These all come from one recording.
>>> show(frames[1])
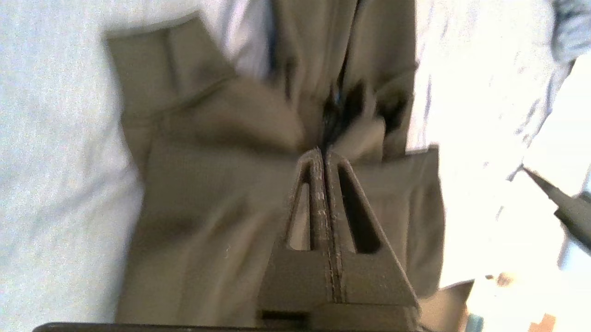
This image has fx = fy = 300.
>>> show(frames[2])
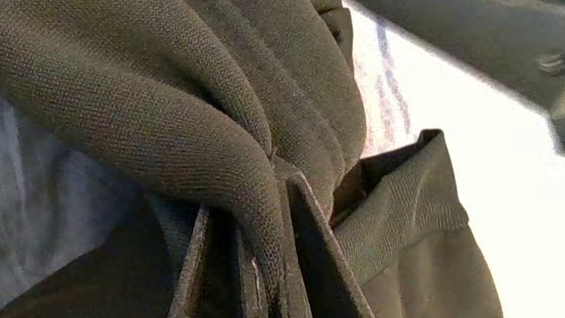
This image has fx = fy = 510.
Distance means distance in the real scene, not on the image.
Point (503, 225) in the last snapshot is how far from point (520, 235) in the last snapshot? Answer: 3.5 centimetres.
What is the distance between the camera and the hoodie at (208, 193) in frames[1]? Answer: 25.2 centimetres.
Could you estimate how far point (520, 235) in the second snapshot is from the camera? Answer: 55.9 centimetres.
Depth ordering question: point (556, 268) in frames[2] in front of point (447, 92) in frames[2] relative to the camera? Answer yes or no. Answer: No.
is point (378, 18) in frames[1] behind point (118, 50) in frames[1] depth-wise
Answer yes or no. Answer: Yes.
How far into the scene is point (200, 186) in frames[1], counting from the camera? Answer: 24.9 centimetres.
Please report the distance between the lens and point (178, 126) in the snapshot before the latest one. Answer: 24.1 centimetres.
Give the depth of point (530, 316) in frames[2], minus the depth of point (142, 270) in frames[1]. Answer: 32.7 centimetres.
